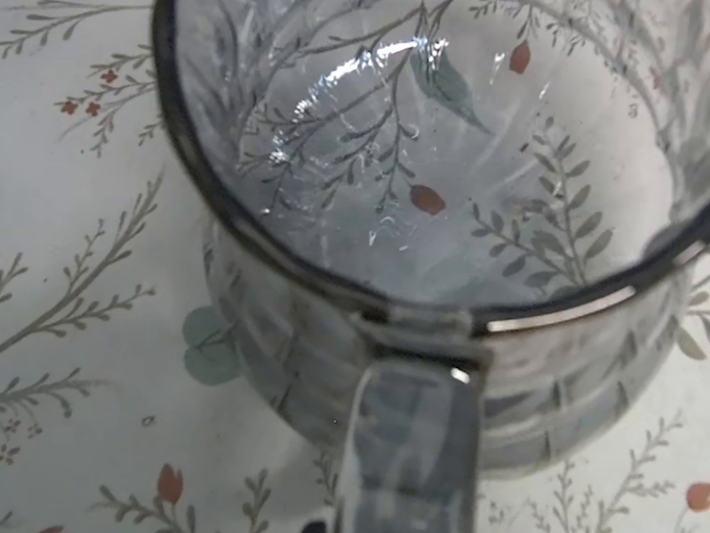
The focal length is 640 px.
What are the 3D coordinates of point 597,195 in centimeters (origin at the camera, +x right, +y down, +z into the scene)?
(6.5, -1.8, 16.9)

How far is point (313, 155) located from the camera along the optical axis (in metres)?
0.17

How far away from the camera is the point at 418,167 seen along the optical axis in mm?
173

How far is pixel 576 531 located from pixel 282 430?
2.76 inches

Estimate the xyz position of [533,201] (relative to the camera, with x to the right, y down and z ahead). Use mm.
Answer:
(48, -17, 169)

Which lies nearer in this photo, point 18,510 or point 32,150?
point 18,510

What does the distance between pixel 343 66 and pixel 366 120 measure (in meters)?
0.02

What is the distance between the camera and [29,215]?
174mm

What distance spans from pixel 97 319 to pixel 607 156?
13.9cm

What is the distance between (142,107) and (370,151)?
0.07 metres

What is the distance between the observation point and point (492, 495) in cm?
15.3

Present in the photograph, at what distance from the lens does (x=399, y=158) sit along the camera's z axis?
174 millimetres

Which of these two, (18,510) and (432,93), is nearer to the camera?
(18,510)

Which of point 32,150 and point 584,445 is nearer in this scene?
point 584,445

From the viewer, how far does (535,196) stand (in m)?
0.17

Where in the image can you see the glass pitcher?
(456, 61)

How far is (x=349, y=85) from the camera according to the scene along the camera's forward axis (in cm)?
17.9

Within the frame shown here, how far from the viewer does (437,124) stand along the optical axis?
17.6 cm
